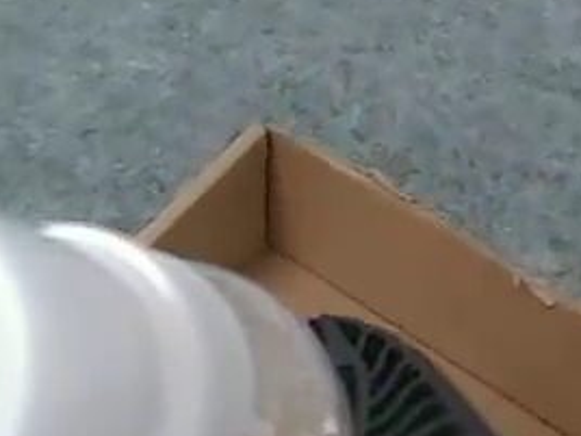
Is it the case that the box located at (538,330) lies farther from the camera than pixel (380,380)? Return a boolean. true
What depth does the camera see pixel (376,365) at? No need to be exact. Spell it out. one hundred fifteen millimetres
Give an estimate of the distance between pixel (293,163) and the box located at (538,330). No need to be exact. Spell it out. seventy-five millimetres
